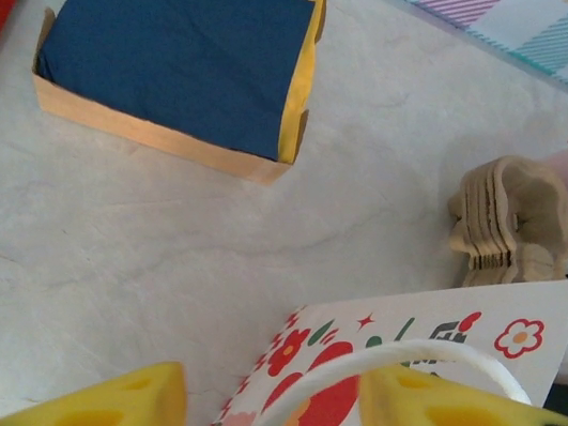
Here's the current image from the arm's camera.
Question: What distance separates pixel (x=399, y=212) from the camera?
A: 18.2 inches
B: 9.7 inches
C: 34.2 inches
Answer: A: 18.2 inches

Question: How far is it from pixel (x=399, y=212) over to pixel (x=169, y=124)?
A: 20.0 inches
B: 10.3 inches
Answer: B: 10.3 inches

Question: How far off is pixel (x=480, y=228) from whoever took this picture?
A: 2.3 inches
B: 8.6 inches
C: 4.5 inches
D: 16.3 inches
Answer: D: 16.3 inches

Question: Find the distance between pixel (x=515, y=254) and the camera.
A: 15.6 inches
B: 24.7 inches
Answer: A: 15.6 inches

